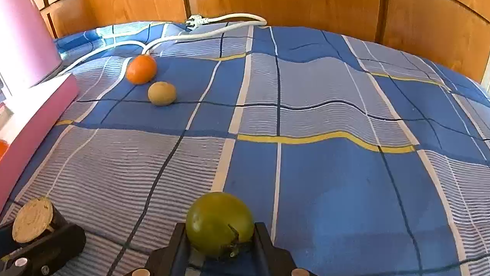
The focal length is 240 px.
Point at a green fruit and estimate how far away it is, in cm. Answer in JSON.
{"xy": [219, 221], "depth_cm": 10.4}
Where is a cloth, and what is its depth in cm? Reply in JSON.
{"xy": [375, 163], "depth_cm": 15.4}
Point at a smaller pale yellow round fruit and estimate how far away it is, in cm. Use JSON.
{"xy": [161, 94], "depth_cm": 22.4}
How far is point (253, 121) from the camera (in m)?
0.203
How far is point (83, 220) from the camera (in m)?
0.140
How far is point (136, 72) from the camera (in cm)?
25.8
